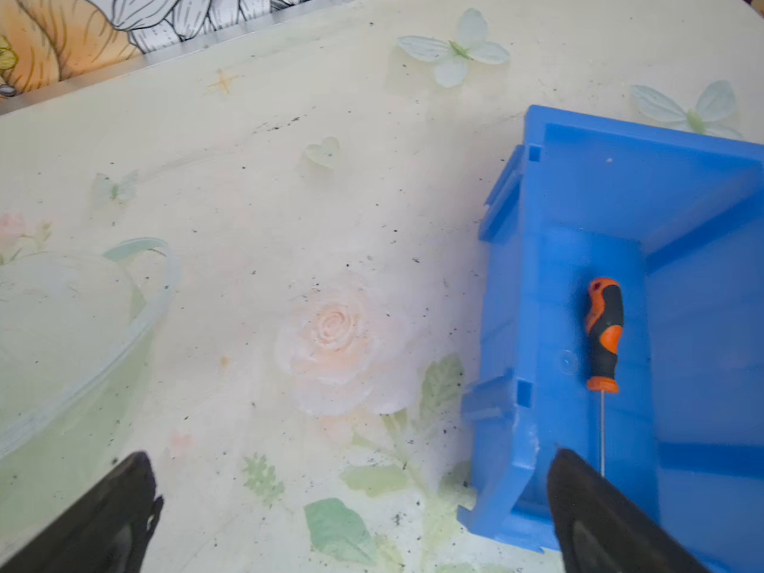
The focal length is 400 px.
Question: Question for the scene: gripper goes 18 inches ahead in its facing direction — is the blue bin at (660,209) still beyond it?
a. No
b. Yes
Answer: a.

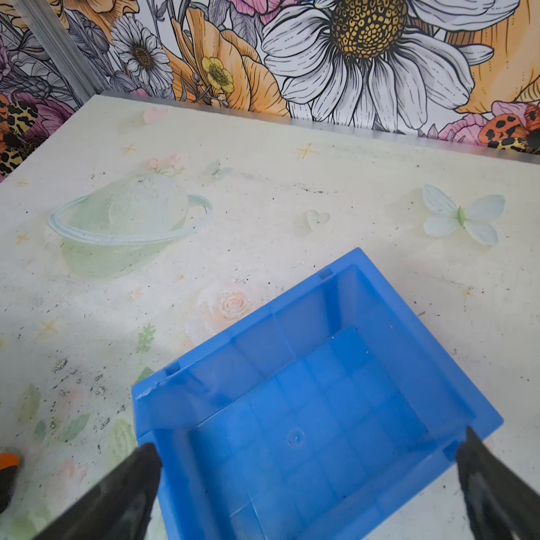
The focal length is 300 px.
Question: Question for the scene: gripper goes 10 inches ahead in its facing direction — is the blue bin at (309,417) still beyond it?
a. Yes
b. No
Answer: b.

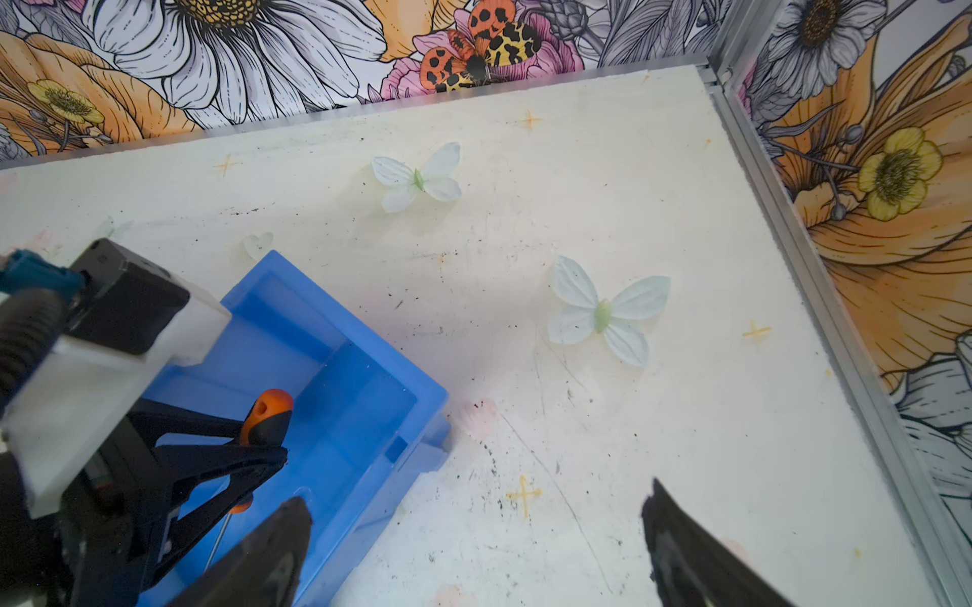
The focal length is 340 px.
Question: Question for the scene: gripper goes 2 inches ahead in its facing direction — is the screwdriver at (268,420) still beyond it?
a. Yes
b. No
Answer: a.

